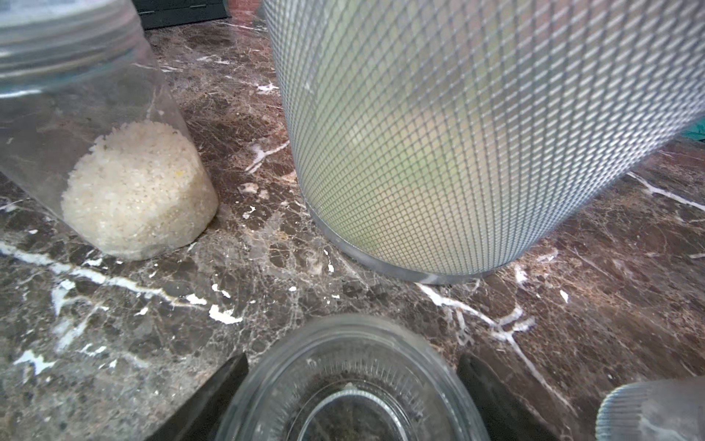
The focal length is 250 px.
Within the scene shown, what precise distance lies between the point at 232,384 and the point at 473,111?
11.7 cm

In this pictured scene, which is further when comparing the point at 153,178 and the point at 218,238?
the point at 218,238

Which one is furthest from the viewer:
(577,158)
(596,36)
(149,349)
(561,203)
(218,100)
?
(218,100)

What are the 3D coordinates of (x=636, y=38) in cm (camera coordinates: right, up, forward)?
(7.2, 4.4, 6.2)

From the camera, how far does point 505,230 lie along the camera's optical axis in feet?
0.40

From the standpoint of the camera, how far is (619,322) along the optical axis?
171 mm

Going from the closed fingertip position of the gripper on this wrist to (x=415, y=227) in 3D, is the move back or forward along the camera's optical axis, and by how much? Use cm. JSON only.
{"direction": "forward", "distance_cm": 3.5}

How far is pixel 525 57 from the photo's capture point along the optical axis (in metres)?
0.07

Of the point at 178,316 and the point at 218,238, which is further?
the point at 218,238

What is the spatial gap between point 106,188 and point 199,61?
0.960ft

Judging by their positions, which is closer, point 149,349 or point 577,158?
point 577,158

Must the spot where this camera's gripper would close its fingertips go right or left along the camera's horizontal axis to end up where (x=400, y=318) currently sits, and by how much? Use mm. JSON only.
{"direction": "right", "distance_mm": 32}

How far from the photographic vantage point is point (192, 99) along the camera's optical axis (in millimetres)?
281

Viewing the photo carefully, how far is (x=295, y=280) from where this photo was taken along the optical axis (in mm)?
168

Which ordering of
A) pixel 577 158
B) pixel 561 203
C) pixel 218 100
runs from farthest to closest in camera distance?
1. pixel 218 100
2. pixel 561 203
3. pixel 577 158

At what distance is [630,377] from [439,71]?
0.21 m

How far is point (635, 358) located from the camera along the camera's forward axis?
0.518 feet

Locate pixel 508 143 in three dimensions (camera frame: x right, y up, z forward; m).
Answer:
(0.051, 0.025, 0.079)

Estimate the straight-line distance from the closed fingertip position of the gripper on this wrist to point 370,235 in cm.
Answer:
7.2

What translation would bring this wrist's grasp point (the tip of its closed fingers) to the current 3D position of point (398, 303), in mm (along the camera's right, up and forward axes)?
(33, 3, 70)

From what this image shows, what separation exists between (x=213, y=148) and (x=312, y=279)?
0.16 metres

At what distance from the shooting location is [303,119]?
126 mm

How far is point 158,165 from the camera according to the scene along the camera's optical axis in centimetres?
13.8

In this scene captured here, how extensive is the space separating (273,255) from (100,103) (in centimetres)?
11.2

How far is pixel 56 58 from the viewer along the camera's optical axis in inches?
3.45

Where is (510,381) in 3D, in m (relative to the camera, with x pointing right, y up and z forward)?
(0.094, -0.084, 0.144)

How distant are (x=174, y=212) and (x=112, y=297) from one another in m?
0.06
